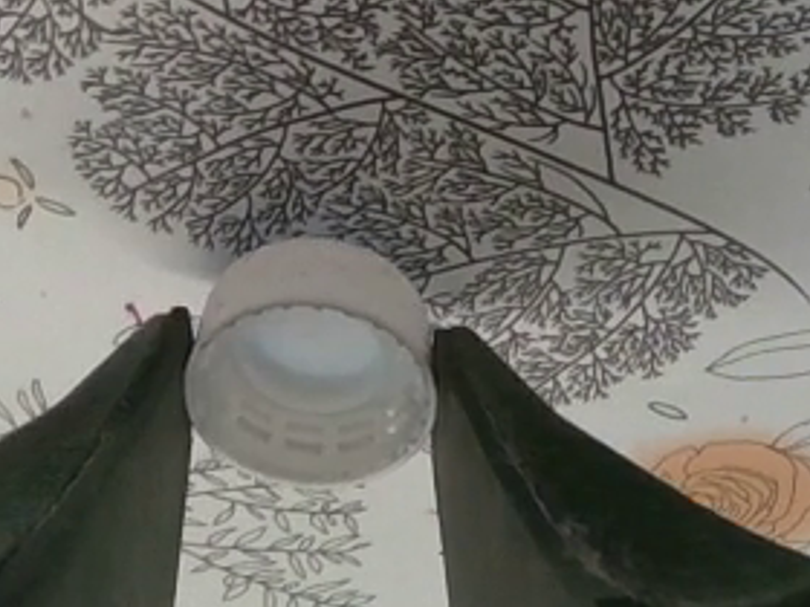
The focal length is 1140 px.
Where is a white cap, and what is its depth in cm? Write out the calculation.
Location: (308, 382)
Edges: (310, 241), (310, 481)
Apparent size = 481 − 241 = 240 px
True size ≈ 3.0 cm
Distance = focal length × true size ÷ apparent size = 1140 × 3.0 ÷ 240 = 14.2 cm
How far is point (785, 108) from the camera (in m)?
0.135
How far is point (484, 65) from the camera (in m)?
0.135
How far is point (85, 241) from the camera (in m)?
0.157
